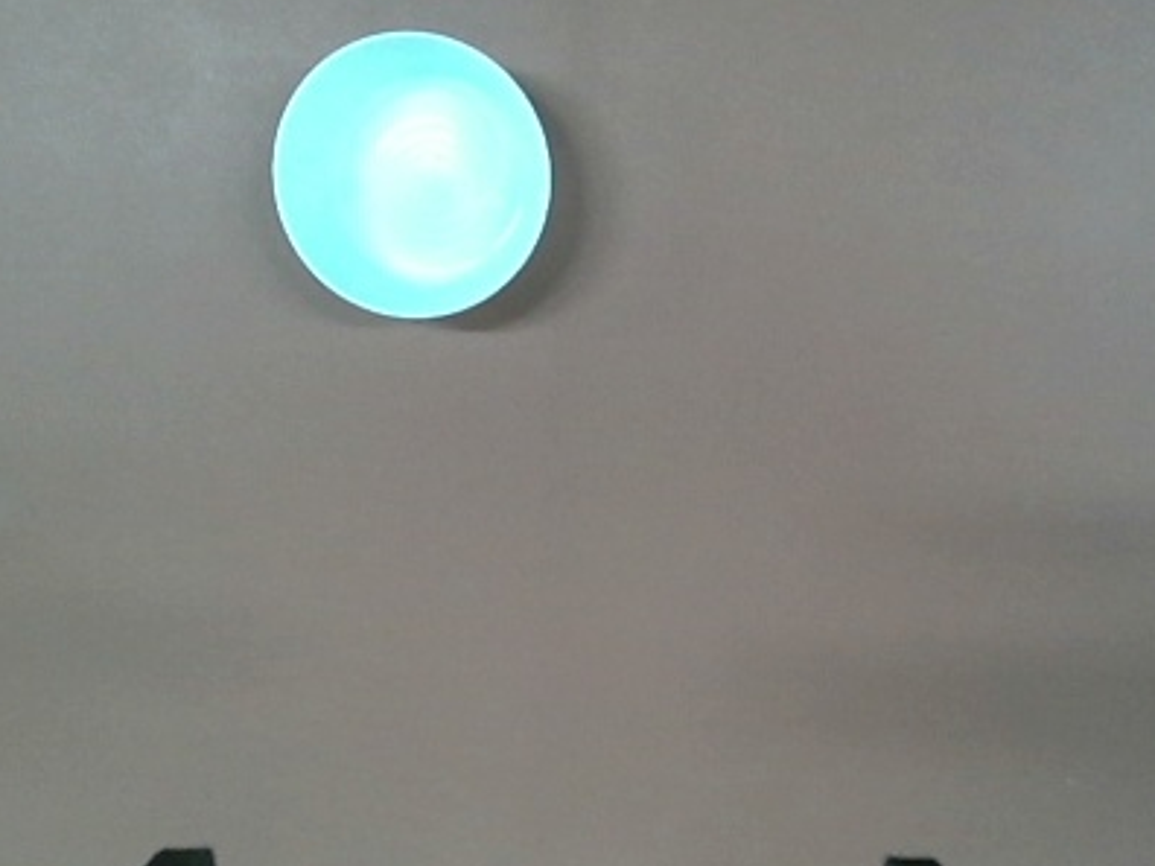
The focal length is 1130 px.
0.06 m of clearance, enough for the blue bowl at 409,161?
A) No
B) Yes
A) No
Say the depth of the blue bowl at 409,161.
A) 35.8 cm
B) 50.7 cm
B) 50.7 cm
